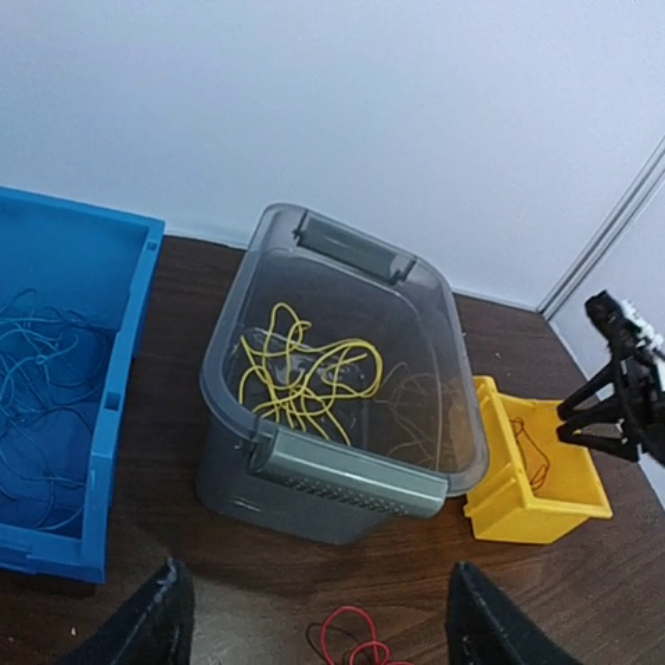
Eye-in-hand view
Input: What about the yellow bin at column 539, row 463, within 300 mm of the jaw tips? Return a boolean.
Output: False
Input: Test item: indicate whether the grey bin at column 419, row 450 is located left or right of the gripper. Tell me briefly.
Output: It's right for the grey bin at column 419, row 450.
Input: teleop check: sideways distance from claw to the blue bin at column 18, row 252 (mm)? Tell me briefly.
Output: Best guess: 236 mm left.
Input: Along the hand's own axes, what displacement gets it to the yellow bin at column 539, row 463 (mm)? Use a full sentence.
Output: It's 233 mm right, 209 mm down and 294 mm forward in the gripper's frame.
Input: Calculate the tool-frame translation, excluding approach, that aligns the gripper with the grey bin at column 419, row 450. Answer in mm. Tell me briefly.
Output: Move the gripper 69 mm right and 109 mm down.
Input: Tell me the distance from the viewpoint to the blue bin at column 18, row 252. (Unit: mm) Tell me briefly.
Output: It's 310 mm away.
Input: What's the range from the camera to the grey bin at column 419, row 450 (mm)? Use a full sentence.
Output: The camera is 314 mm from the grey bin at column 419, row 450.
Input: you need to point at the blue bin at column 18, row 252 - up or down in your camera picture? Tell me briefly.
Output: Direction: up.
